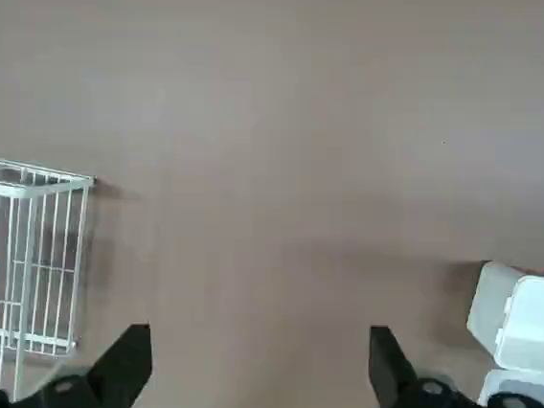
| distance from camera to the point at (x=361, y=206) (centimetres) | 62.3 |
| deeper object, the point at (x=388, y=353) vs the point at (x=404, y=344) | point at (x=404, y=344) |
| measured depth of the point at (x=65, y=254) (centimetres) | 63.4 |
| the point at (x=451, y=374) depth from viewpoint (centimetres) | 66.2 |
